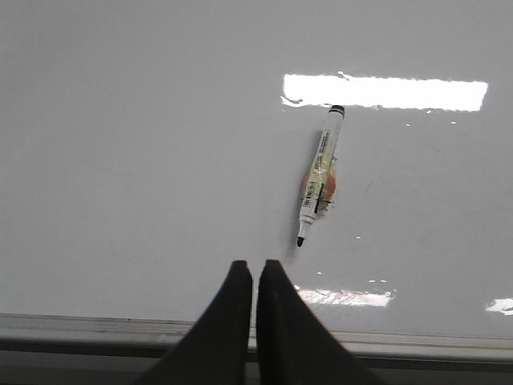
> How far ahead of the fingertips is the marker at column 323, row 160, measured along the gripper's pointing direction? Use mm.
About 236 mm.
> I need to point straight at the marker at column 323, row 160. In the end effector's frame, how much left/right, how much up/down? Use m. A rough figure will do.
Go 0.06 m right and 0.04 m down.
